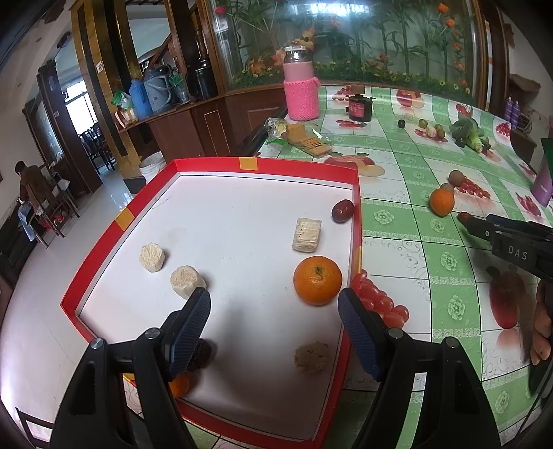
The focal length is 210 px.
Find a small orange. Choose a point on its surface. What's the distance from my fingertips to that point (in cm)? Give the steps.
Where the fingertips would meet: at (274, 289), depth ≈ 13.1 cm
Small orange: at (317, 276), depth ≈ 13.6 cm
Forward = object depth − fingertip depth = 13.6 − 13.1 = 0.5 cm
Right of the fingertips ≈ 2.8 cm
Down from the fingertips ≈ -0.7 cm
Straight-line distance = √(forward² + right² + down²) = √(0.5² + 2.8² + (-0.7)²) = 2.9 cm
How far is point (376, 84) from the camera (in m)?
0.936
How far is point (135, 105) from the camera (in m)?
1.146
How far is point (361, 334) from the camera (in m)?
0.079
